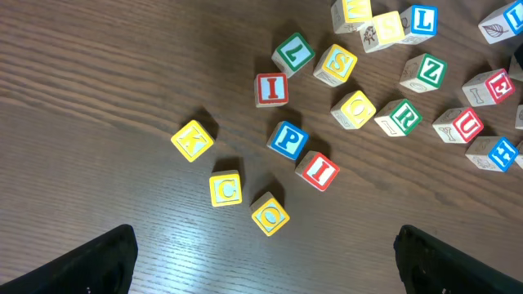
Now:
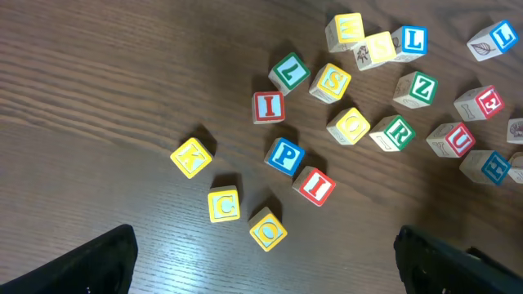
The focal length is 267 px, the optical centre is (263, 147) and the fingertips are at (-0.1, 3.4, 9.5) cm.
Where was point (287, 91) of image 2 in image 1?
[291, 73]
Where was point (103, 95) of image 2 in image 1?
[101, 77]
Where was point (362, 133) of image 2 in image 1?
[367, 117]
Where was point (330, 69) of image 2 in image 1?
[336, 50]
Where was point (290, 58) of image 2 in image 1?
[294, 38]
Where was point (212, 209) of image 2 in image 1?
[214, 193]
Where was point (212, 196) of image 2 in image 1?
[214, 180]
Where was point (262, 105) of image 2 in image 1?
[265, 87]
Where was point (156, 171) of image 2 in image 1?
[156, 155]
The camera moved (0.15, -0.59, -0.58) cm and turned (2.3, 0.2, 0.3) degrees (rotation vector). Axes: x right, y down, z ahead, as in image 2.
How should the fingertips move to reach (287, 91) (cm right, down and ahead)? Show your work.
Match in image 1: (291, 73)
Lens distortion: small
With the camera's turn undone = (291, 73) rotated by (-2.3, -0.2, -0.3) degrees = (289, 84)
Parallax in y = 84 - 91 = -7 px, too small to triangulate
Depth by eye: about 28.2 cm
Right of the camera = (x - centre x) * depth / focal length = (287 - 263) * 28.2 / 267 = 2.5 cm
Down from the camera = (y - centre y) * depth / focal length = (91 - 147) * 28.2 / 267 = -5.9 cm
From the fingertips = (right, down, depth) - fingertips = (2.5, -5.9, 28.2) - (-0.1, 3.4, 9.5) = (2.6, -9.3, 18.7) cm
If I closed now, would that point be between the fingertips? no
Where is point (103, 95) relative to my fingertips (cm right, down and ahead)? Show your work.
Match in image 1: (101, 77)
Lens distortion: small
With the camera's turn undone = (101, 77) rotated by (-2.3, -0.2, -0.3) degrees = (101, 89)
Parallax in y = 89 - 95 = -6 px, too small to triangulate
Depth by eye: about 27.7 cm
Right of the camera: about -16.9 cm
Down from the camera: about -5.4 cm
From the fingertips = (right, down, depth) - fingertips = (-16.9, -5.4, 27.7) - (-0.1, 3.4, 9.5) = (-16.8, -8.8, 18.2) cm
If I closed now, would that point be between the fingertips? no
